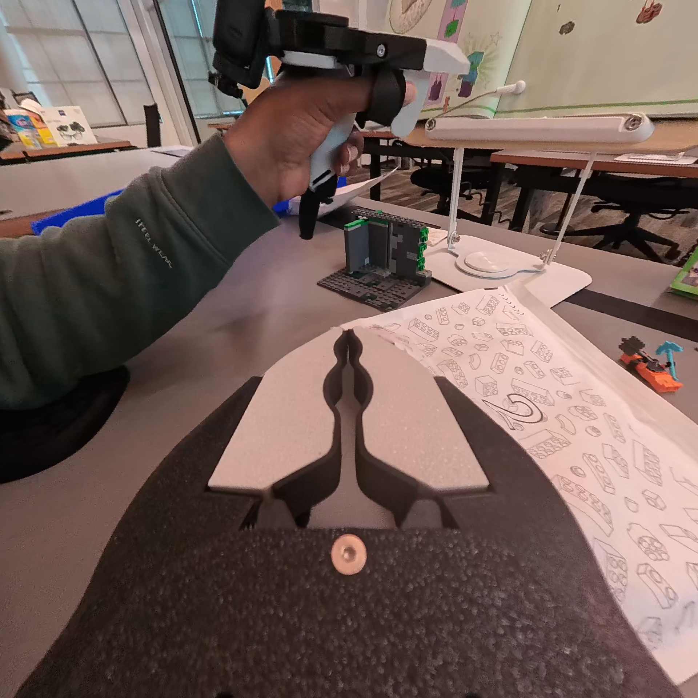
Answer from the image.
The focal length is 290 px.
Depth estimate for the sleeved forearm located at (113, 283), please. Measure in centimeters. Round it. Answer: 22
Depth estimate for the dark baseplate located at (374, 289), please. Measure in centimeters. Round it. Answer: 39
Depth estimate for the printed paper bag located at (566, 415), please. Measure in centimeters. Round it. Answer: 20
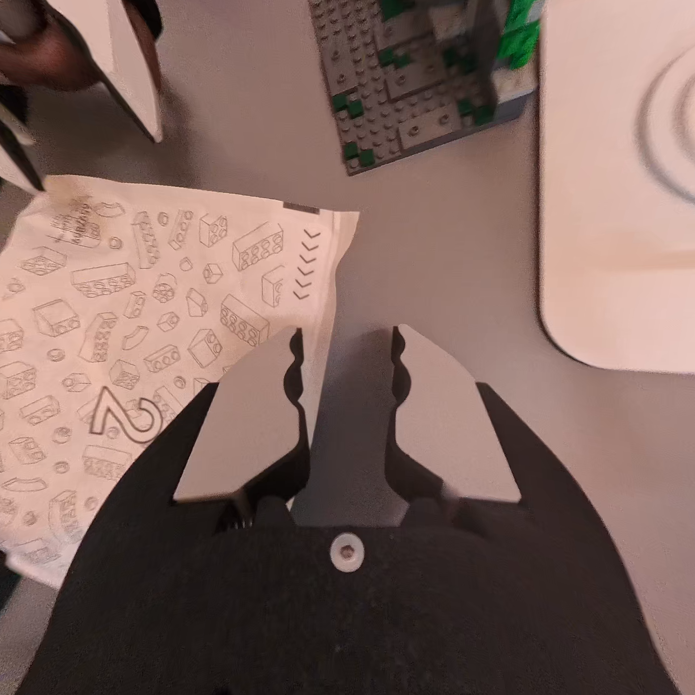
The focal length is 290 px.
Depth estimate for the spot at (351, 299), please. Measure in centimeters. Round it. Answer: 17
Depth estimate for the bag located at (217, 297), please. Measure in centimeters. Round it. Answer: 15
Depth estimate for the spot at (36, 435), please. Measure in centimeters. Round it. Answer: 17
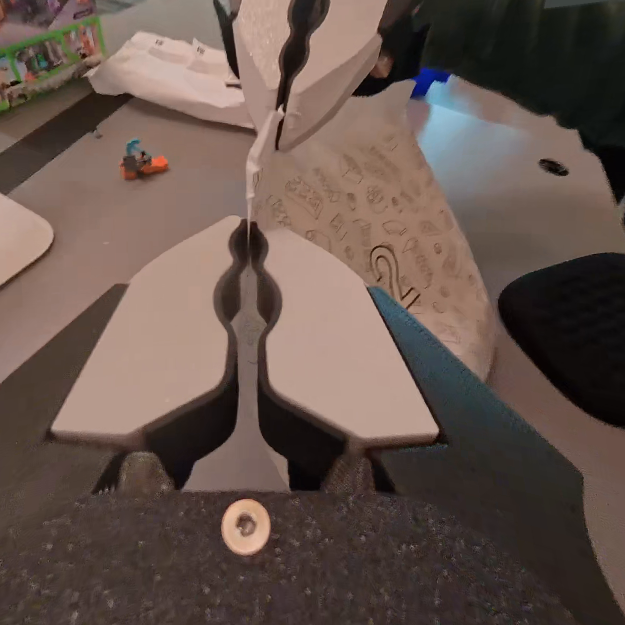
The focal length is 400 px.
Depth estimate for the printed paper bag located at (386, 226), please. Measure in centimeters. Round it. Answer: 22
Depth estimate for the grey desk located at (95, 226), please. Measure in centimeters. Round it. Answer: 31
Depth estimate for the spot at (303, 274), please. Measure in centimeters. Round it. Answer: 10
